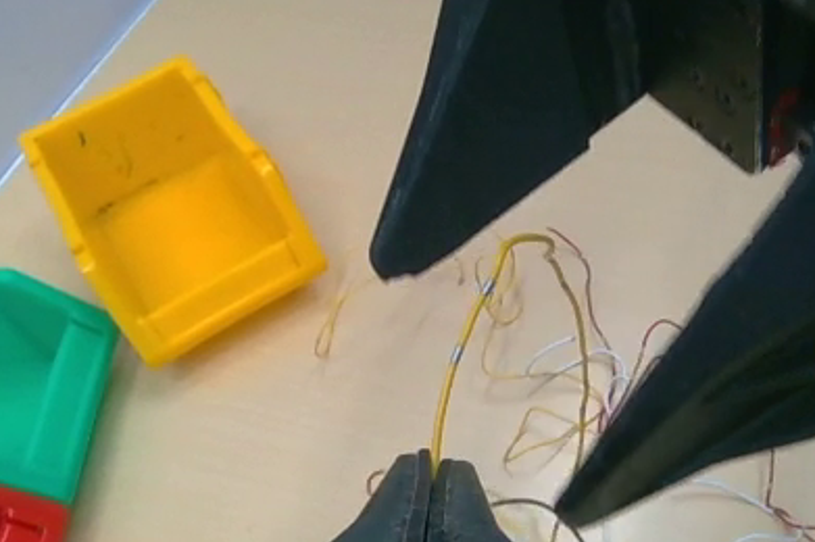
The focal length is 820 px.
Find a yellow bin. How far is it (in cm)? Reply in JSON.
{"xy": [186, 234], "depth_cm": 55.0}
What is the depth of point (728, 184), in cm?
51.3
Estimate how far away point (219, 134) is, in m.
0.514
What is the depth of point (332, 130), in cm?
59.2
